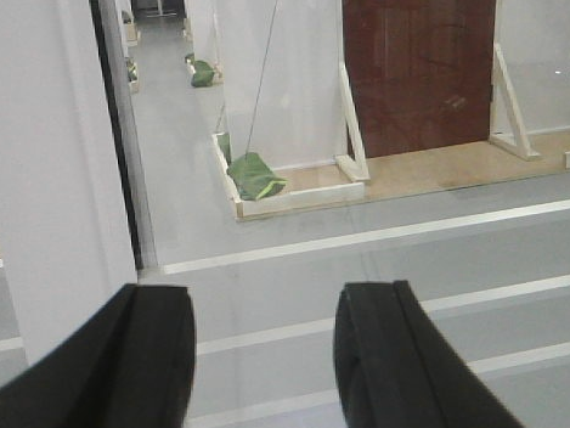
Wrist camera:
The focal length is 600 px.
**Question:** How much distance separates the camera from point 371,405?
**Answer:** 8.3 cm

**Question:** Tell me the distance from the viewpoint to point 306,401.
**Answer:** 45.0 cm

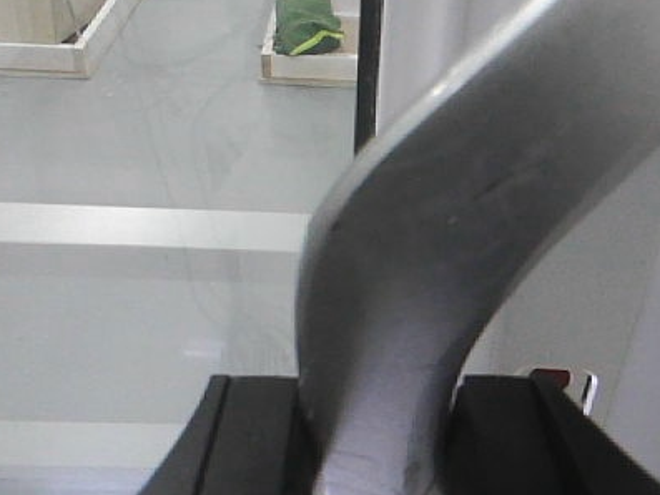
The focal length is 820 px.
**Question:** How much distance separates the camera from the grey handle near 514,127?
**Answer:** 7.4 cm

**Question:** Tell me the distance from the viewpoint to point 448,467.
**Answer:** 10.3 cm

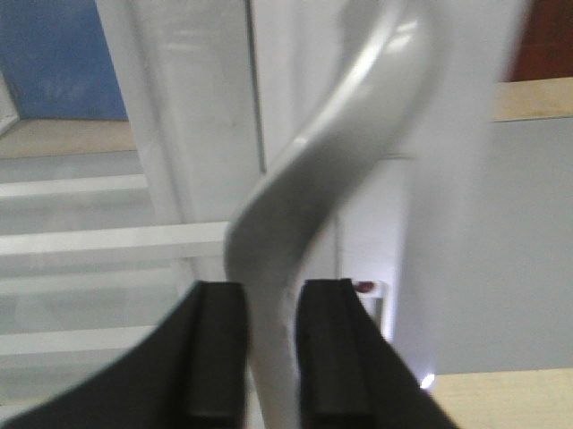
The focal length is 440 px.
**Question:** How much distance separates the camera from point 289,352?
**Answer:** 16.6 cm

**Question:** Tell me the distance from the viewpoint to point 328,256.
**Answer:** 24.9 cm

